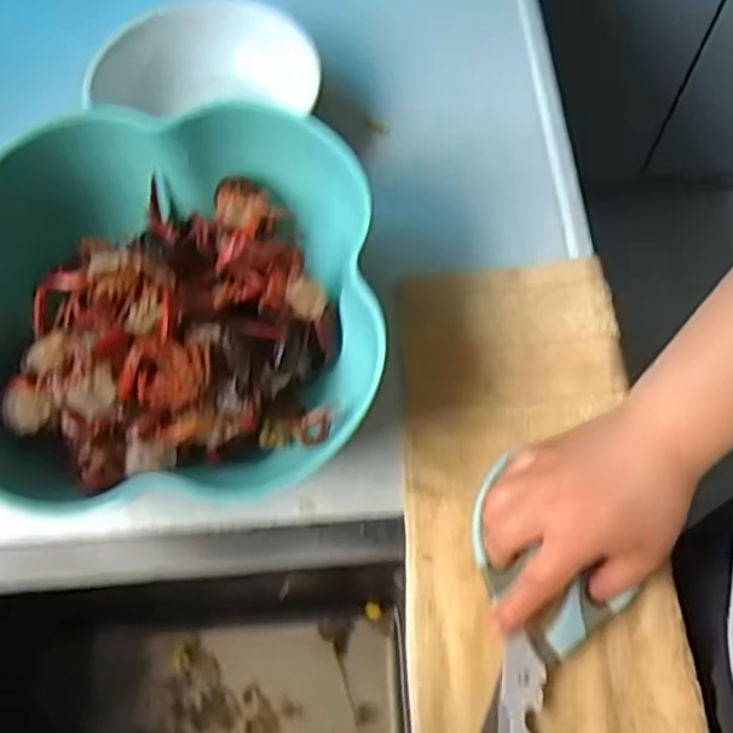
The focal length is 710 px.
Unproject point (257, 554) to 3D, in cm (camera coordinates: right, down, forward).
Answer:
(-6.5, 11.3, 44.1)

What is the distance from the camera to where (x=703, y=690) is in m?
0.385

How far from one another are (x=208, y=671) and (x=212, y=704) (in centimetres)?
2.3

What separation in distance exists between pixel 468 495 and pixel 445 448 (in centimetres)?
3.2

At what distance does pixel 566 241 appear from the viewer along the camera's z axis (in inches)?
19.96

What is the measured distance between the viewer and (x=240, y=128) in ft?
1.445

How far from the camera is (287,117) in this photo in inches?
16.68

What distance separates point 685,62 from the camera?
1127mm

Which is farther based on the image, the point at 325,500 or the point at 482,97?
the point at 482,97

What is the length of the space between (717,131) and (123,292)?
120.6cm

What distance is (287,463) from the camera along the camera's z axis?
43.1 cm

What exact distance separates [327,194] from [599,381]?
0.692 ft

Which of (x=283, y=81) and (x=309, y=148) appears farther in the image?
(x=283, y=81)

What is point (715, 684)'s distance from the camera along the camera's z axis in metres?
0.372

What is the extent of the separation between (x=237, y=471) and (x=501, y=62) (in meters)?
0.383

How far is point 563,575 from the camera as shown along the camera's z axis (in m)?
0.367

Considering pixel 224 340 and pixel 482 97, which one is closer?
pixel 224 340

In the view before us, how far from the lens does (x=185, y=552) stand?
1.451 feet

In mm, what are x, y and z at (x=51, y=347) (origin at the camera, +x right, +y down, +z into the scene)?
(-178, -11, 414)

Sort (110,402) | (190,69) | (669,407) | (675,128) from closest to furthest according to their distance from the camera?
(669,407)
(110,402)
(190,69)
(675,128)

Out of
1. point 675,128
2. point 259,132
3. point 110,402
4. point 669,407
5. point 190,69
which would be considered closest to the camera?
point 669,407

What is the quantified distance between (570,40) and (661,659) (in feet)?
3.229

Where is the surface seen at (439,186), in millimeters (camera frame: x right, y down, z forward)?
(56, -137, 535)
